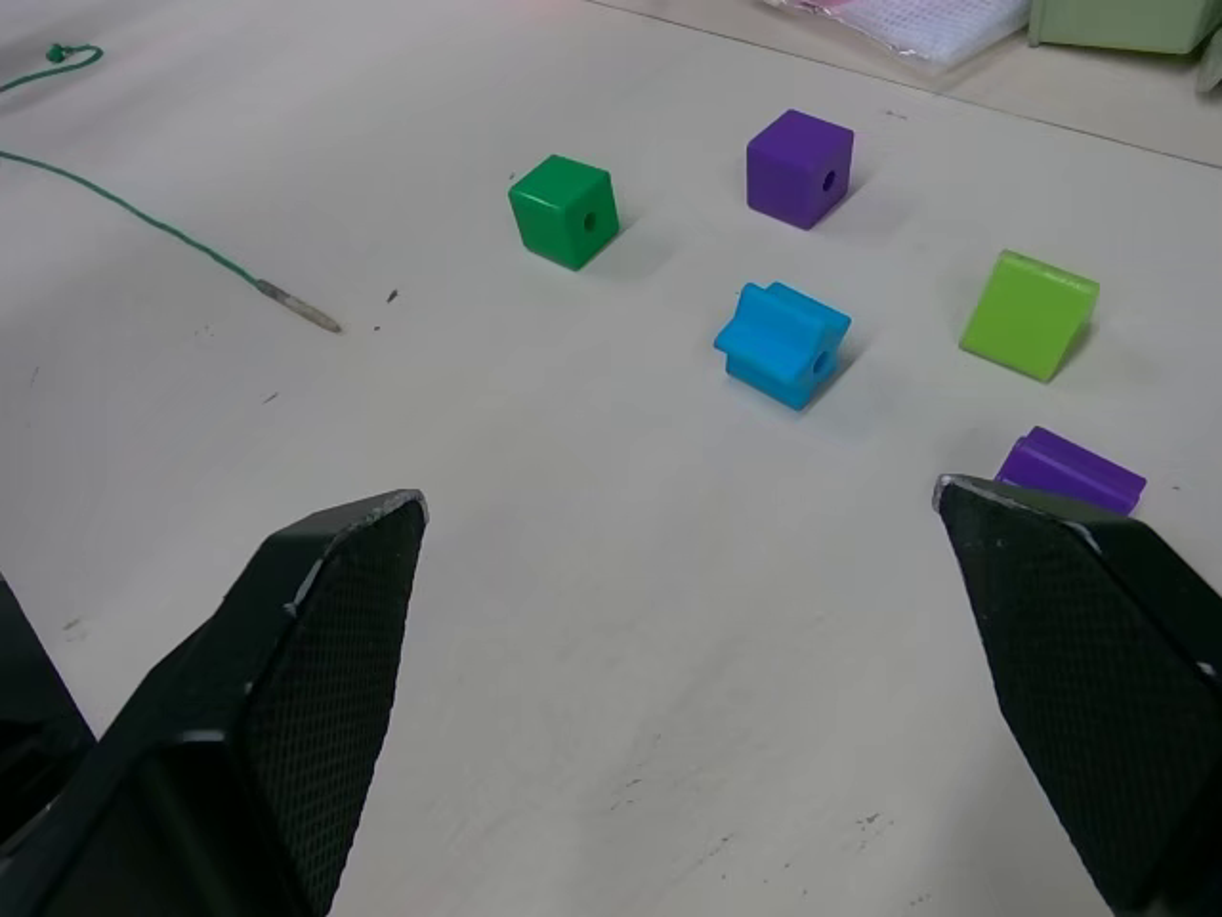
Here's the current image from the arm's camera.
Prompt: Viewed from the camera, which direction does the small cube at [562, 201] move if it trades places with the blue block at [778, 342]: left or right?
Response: right

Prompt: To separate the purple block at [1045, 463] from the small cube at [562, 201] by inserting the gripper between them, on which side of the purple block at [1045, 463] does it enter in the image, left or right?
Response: left

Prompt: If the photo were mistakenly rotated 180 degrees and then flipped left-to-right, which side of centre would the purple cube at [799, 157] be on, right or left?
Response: right

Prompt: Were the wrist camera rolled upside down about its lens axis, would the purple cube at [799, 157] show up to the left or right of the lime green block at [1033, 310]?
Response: right

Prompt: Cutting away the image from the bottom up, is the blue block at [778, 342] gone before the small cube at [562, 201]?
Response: yes

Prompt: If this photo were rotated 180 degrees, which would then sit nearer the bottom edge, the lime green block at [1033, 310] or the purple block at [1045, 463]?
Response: the lime green block

